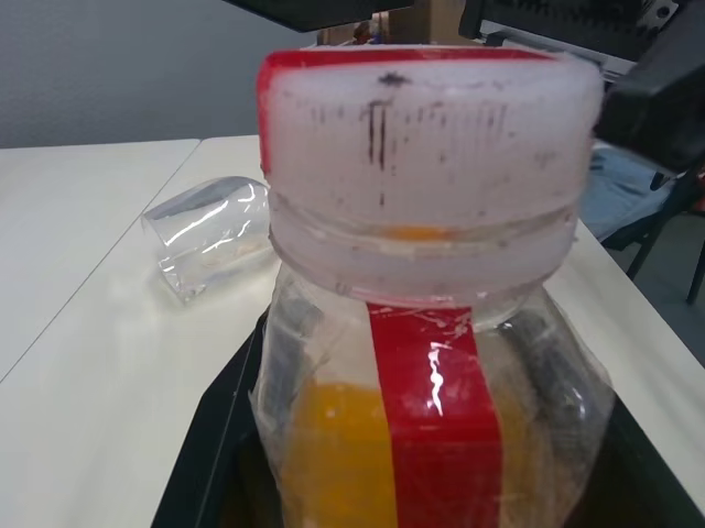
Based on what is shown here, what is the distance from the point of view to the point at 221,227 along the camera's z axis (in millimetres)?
296

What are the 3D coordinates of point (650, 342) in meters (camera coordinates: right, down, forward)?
(0.175, 0.045, 0.255)

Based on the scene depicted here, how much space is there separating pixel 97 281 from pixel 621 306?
37.8cm

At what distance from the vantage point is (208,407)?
0.217 ft

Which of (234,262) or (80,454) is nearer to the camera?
(80,454)

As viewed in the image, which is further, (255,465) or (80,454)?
(80,454)

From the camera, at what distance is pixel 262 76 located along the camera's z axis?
0.220ft

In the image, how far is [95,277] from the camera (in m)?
0.341

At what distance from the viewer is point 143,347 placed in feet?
0.898

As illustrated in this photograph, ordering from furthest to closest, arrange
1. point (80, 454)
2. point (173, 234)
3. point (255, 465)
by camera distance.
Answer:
1. point (173, 234)
2. point (80, 454)
3. point (255, 465)

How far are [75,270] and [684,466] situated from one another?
0.418 metres

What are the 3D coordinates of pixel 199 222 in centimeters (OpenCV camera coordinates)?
(-10.1, -2.9, 28.6)

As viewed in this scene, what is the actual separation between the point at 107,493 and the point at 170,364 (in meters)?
0.078

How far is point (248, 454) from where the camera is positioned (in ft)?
0.202

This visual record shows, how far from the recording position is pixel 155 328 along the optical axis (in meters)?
0.287

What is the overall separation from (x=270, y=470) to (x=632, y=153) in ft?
0.278

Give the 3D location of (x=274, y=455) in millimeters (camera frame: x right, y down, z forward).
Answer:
(-12, 28, 63)

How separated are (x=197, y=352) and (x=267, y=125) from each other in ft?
0.755

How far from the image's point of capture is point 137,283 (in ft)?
1.082

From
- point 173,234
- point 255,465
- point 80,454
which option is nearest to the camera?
point 255,465

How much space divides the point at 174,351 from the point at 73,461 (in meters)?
0.077

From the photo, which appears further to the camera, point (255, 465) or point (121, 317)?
point (121, 317)

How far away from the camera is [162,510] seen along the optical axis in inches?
2.15
